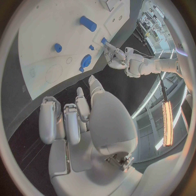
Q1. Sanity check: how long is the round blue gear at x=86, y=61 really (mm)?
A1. 58 mm

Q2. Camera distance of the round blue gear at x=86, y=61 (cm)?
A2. 23.1 cm

